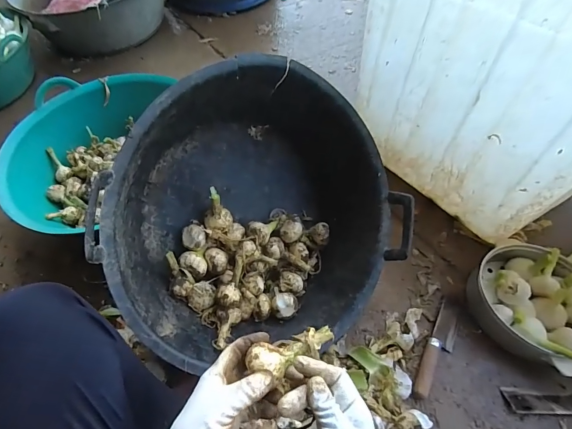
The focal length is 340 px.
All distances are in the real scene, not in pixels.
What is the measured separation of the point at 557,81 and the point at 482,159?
19.2cm

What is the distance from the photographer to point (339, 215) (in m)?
0.77

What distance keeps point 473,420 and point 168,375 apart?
57.0 cm

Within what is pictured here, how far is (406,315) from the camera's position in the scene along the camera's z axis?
0.76 meters

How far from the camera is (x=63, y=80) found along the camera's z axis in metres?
0.99

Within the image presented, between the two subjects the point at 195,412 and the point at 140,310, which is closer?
the point at 195,412

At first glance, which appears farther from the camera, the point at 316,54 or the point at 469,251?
the point at 316,54

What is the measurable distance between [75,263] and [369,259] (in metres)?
0.73

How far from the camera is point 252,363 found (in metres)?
0.36

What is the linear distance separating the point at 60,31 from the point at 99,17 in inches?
10.81

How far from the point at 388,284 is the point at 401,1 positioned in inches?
23.26

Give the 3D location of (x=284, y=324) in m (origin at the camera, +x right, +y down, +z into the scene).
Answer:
(-0.005, 0.231, 0.707)

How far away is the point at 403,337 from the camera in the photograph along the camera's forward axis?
2.324 feet

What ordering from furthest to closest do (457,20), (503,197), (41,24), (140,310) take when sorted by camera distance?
1. (41,24)
2. (503,197)
3. (457,20)
4. (140,310)

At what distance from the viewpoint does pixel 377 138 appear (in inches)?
37.04

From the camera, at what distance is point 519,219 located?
2.456 feet

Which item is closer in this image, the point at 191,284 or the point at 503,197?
the point at 191,284

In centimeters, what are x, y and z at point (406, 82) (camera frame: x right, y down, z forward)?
(26.1, -29.0, 77.2)

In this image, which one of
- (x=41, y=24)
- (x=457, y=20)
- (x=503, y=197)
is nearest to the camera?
(x=457, y=20)

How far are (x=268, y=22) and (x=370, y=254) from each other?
4.383 ft

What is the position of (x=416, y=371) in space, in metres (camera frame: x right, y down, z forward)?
(0.251, 0.307, 0.686)

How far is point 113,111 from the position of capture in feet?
3.54

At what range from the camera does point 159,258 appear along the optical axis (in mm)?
688
